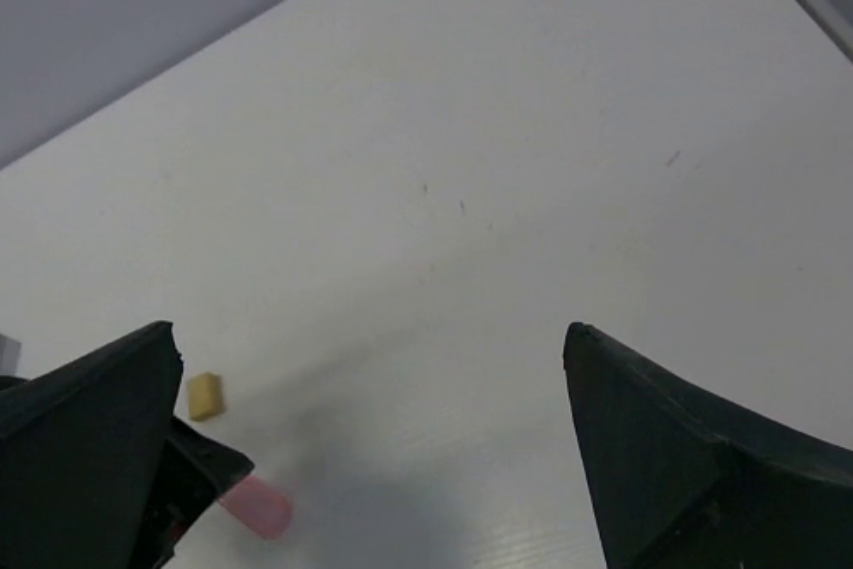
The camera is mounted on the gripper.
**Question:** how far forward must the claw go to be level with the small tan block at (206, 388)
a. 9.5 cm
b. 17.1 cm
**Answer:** b

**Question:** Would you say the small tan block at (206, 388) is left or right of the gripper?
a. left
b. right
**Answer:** a

